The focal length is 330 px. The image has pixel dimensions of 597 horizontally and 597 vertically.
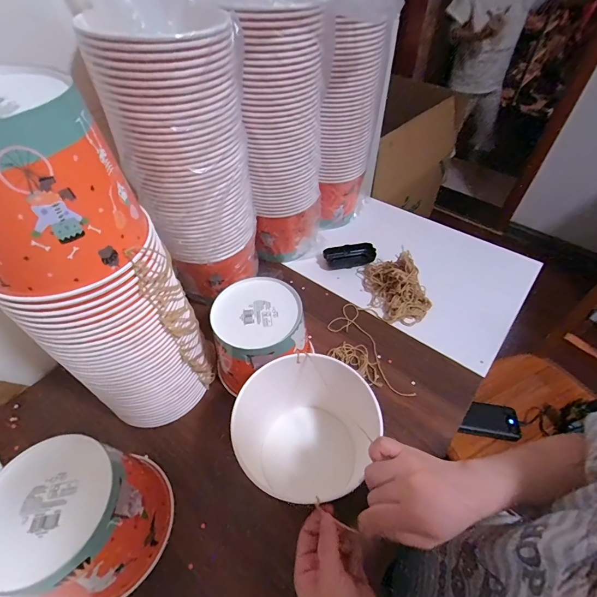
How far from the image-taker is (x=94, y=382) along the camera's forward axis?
1.353ft

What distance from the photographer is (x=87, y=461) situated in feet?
1.137

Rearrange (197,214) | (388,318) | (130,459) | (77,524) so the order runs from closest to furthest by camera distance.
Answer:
1. (77,524)
2. (130,459)
3. (197,214)
4. (388,318)

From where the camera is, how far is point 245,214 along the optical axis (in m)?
0.534

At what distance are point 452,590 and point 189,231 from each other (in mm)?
539

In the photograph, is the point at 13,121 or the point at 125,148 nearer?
the point at 13,121

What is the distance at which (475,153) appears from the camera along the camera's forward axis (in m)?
2.125

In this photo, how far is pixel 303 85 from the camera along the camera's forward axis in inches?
18.28

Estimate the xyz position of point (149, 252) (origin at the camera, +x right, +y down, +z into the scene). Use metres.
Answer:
(-0.151, -0.046, 0.332)

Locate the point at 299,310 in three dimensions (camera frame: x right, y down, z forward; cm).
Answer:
(0.1, 1.8, 47.4)

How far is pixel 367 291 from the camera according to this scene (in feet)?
2.204

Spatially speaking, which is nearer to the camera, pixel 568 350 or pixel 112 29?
pixel 112 29

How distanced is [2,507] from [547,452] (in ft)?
1.843

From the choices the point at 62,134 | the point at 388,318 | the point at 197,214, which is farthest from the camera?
the point at 388,318

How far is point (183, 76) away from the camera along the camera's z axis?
34.5cm

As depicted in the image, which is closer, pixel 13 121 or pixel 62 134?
pixel 13 121

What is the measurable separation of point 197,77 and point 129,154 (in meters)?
0.133

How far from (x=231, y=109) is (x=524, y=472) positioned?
20.51 inches

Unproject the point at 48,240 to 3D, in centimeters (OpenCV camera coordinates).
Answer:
(-19.6, -4.5, 25.8)

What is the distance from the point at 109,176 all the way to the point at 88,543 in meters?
0.336

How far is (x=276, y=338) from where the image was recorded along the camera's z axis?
442mm

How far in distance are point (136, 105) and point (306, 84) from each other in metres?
0.237

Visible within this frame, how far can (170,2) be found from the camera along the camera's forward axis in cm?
34.1
